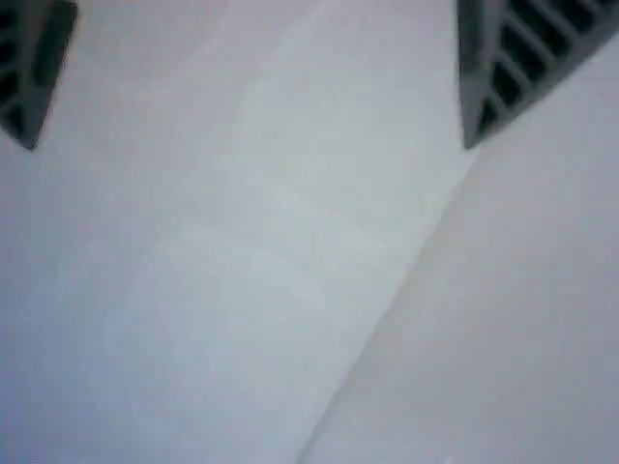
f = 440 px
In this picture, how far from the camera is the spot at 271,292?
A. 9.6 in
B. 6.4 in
A
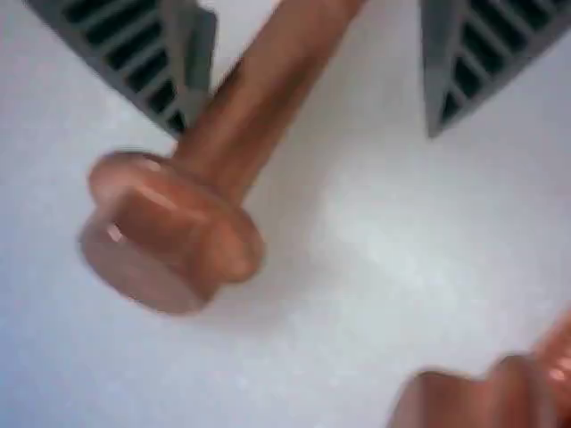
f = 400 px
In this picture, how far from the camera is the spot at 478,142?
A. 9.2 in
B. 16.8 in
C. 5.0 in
C
